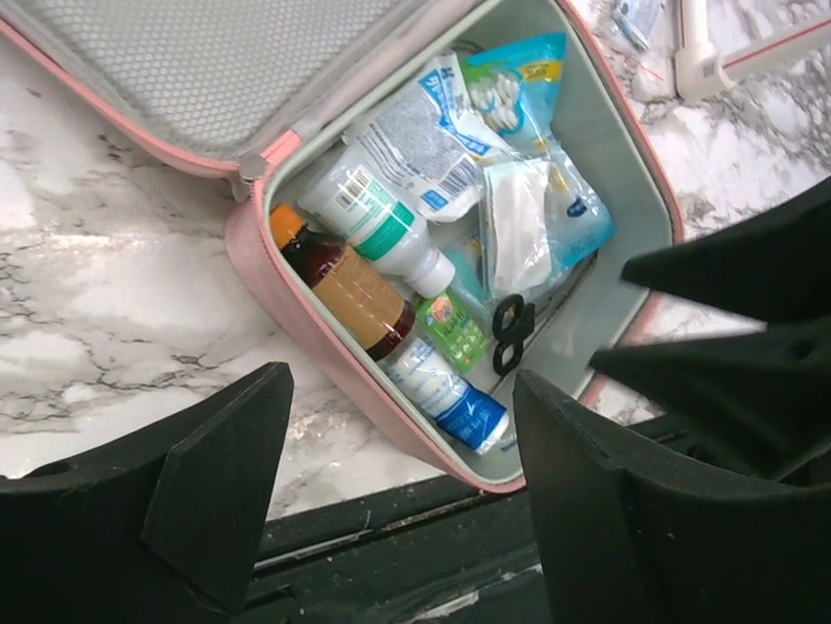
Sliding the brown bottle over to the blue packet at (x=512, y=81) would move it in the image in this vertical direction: up.
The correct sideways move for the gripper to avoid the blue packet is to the left.
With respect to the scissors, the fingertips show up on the left side of the frame.
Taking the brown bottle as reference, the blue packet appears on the right side in the photo.
